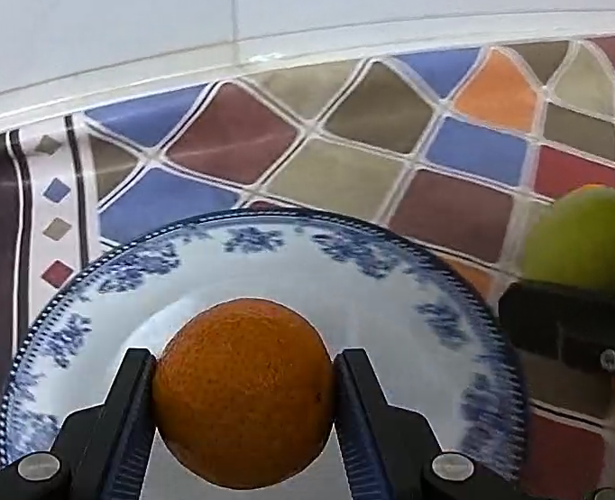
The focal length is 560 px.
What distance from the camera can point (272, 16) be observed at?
350mm

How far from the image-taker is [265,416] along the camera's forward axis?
9.5 cm

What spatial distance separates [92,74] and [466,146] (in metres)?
0.26

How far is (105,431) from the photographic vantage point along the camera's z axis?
3.44 inches

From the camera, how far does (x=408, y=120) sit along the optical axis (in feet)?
1.28

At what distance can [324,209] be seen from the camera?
12.55 inches

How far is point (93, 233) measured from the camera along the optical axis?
0.976 feet

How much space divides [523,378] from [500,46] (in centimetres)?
29.3

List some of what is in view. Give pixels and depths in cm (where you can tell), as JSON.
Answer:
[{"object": "blue-and-white plate", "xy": [484, 358], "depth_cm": 23.1}, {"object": "green fruit", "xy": [601, 241]}]

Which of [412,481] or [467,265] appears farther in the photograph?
[467,265]

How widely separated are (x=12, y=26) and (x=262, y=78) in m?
0.17

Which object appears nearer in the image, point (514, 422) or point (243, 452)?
point (243, 452)

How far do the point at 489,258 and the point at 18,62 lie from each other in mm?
303

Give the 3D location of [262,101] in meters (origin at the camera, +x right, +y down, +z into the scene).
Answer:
(-0.028, -0.097, 0.353)

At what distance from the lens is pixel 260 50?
0.36 meters

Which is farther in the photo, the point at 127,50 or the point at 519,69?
the point at 519,69

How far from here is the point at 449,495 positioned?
0.07 m

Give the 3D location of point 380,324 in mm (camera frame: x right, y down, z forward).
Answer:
(34, 34, 253)
